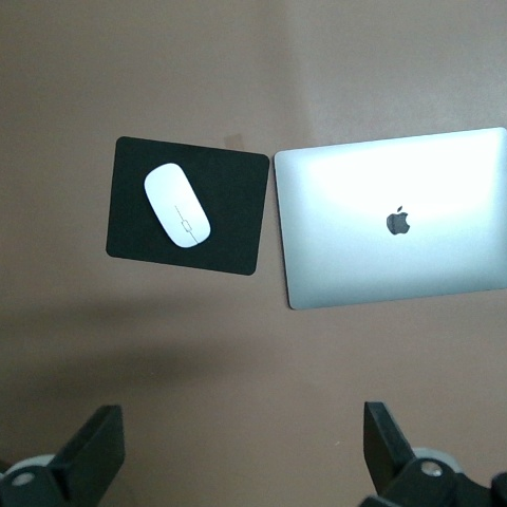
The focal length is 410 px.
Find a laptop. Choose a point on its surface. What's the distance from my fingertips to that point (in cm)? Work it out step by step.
Where the fingertips would meet: at (245, 412), depth ~ 16.4 cm
Laptop: at (391, 219), depth ~ 53.9 cm
Ahead = object depth - fingertip depth = 53.9 - 16.4 = 37.5 cm
Right of the fingertips ~ 16.8 cm
Down from the fingertips ~ -11.4 cm
Straight-line distance = sqrt(ahead**2 + right**2 + down**2) = sqrt(37.5**2 + 16.8**2 + (-11.4)**2) = 42.6 cm
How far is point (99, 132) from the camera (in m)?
0.542
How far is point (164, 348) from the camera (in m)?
0.570
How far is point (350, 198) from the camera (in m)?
0.538
